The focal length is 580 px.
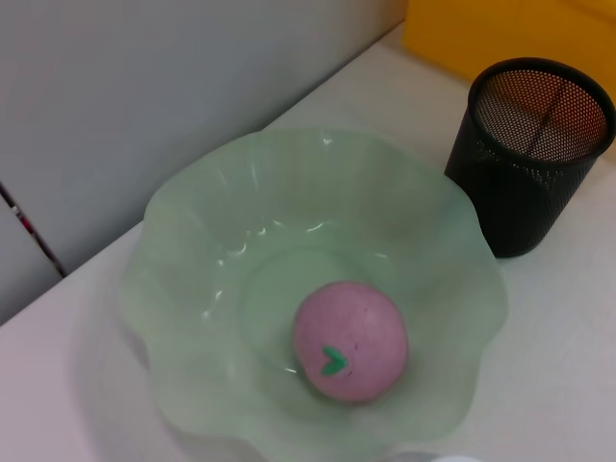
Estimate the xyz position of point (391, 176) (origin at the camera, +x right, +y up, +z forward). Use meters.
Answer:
(0.059, 0.038, 0.387)

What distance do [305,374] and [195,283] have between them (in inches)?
3.51

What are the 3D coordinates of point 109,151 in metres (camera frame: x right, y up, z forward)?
(-0.120, 0.051, 0.368)

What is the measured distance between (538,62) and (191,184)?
0.226 m

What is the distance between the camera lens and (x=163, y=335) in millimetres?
325

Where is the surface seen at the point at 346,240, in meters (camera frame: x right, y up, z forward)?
(0.031, -0.005, 0.405)

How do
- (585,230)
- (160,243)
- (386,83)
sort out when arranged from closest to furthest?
(160,243), (585,230), (386,83)

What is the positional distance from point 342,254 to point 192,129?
0.451 ft

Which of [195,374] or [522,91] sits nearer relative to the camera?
[195,374]

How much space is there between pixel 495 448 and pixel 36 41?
32.5 centimetres

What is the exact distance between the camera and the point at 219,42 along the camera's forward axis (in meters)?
0.377

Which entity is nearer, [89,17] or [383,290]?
[89,17]

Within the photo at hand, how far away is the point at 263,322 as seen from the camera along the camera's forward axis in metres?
0.374

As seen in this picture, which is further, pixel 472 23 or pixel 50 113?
pixel 472 23

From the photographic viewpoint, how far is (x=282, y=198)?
403 millimetres

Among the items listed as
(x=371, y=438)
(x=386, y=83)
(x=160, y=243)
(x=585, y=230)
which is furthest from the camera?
(x=386, y=83)

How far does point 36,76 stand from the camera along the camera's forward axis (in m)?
0.298

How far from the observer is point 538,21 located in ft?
1.326

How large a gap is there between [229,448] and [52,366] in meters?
0.121

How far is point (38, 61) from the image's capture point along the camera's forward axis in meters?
0.293

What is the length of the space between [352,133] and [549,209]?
13.2cm

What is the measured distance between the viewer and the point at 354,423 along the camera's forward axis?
31.4 centimetres

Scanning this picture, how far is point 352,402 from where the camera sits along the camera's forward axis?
0.332 meters
